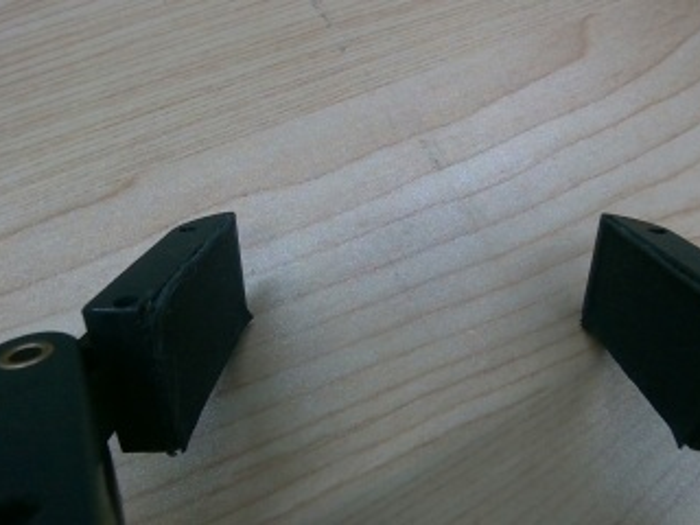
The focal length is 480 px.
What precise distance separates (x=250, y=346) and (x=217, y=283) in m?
0.027

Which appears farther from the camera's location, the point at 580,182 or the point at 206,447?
the point at 580,182

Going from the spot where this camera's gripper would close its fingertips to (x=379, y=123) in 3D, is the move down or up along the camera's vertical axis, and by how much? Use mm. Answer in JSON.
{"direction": "up", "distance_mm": 34}

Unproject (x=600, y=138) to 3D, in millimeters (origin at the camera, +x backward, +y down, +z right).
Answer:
(-126, -34, 70)

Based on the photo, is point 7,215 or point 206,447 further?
point 7,215

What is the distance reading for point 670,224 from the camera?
115 mm

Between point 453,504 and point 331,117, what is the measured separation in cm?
10.1

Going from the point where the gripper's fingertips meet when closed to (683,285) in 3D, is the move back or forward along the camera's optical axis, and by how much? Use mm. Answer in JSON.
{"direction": "back", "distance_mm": 36}

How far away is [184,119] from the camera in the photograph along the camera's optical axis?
135mm

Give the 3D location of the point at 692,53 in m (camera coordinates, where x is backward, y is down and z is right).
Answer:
(-0.137, -0.064, 0.105)

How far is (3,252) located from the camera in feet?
0.399

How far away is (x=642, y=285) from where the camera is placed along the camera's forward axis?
81mm

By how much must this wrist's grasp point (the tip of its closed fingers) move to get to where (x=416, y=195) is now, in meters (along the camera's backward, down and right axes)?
(-0.015, -0.013, 0.004)

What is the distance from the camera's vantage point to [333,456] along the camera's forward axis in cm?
9.9

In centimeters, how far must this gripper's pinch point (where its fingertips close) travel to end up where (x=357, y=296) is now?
1.8

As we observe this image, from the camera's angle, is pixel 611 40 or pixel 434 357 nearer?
pixel 434 357

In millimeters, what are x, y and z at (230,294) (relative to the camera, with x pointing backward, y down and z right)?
(-92, 6, -22)

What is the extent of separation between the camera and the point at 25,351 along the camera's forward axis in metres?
0.069

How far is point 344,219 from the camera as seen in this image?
120 mm

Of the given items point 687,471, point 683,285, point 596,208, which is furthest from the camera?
point 596,208

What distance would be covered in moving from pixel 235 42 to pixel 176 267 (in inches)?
3.81

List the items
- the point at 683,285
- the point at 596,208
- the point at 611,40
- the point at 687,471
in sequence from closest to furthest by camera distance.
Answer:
1. the point at 683,285
2. the point at 687,471
3. the point at 596,208
4. the point at 611,40

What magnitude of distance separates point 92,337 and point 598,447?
9.7 centimetres

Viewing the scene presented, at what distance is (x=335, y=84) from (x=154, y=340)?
0.096 meters

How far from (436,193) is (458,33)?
5.8 cm

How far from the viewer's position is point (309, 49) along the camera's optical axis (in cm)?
14.4

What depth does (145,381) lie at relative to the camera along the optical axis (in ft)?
0.229
